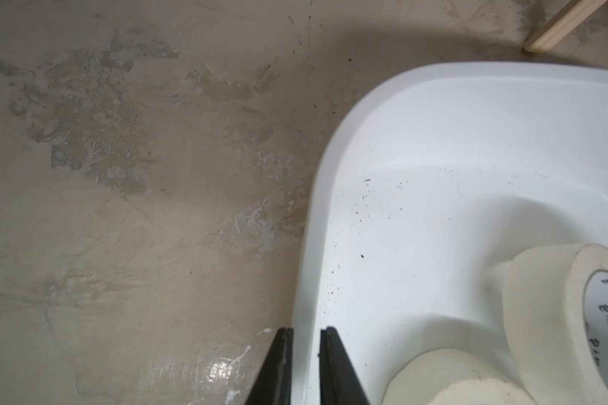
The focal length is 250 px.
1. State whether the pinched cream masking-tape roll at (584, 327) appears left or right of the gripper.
Right.
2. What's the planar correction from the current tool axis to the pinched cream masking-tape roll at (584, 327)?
15.9 cm to the right, 3.8 cm down.
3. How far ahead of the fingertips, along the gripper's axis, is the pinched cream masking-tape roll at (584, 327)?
3.4 cm.
